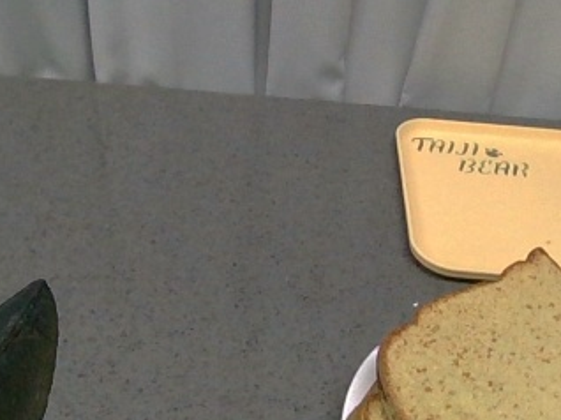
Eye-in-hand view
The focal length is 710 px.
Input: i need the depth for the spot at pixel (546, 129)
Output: Approximately 713 mm
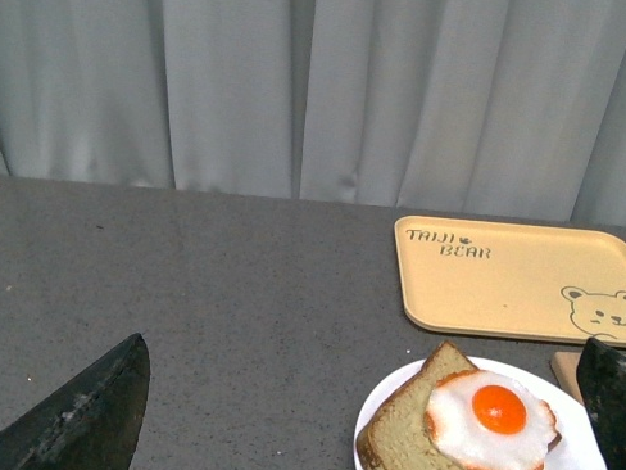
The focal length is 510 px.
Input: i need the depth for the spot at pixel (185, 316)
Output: Approximately 526 mm
